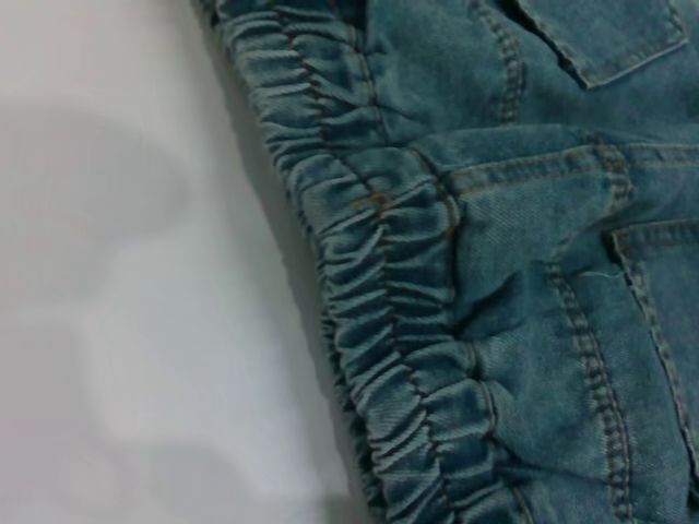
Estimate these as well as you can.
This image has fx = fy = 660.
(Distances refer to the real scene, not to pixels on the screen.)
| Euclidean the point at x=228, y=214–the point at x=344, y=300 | 2 inches |
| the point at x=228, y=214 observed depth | 9 inches |
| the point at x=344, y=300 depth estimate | 8 inches |
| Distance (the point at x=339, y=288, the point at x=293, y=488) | 3 inches |
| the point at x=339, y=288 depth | 8 inches |
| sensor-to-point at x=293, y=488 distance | 8 inches |
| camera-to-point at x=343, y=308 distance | 8 inches |
